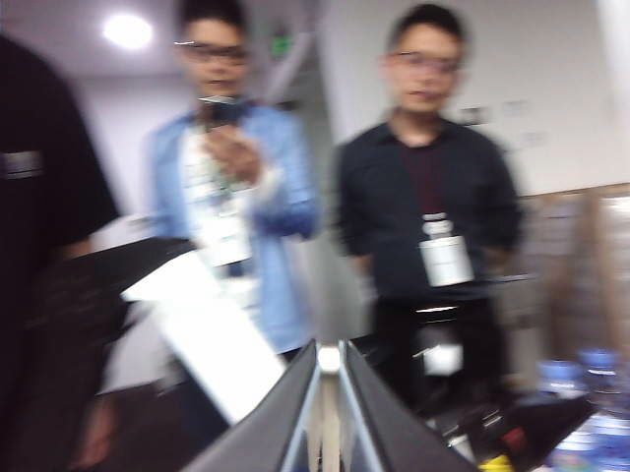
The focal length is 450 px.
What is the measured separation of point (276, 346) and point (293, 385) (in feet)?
3.171

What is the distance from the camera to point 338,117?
216.6 centimetres

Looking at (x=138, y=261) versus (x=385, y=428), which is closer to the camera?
(x=385, y=428)

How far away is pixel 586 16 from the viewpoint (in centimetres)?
212.1

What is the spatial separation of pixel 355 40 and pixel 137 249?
2.010 metres

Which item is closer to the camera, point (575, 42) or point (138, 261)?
point (138, 261)

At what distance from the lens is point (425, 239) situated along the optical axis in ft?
3.338

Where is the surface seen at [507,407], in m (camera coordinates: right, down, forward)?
(0.161, 0.149, 0.388)

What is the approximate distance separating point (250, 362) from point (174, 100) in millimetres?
2615

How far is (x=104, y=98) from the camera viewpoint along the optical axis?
105.56 inches

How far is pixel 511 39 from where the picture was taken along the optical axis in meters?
2.187

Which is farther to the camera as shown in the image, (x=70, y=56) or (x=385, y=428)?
(x=70, y=56)

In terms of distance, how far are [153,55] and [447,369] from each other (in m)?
2.669

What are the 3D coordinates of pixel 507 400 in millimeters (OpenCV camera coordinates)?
(162, 144, 391)

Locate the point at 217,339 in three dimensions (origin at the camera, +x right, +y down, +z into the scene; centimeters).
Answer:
(-9.1, 9.2, 39.4)

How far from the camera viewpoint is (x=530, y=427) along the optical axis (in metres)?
0.386

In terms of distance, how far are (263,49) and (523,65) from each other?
137.9 cm

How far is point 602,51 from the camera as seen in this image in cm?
211.3

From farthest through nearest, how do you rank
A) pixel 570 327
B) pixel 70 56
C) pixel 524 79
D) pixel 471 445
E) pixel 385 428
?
pixel 70 56 → pixel 524 79 → pixel 570 327 → pixel 471 445 → pixel 385 428

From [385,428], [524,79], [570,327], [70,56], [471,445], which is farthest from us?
[70,56]

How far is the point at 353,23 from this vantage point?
213.1 cm

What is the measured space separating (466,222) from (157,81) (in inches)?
92.24

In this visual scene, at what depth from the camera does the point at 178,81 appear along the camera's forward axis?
2.735 m
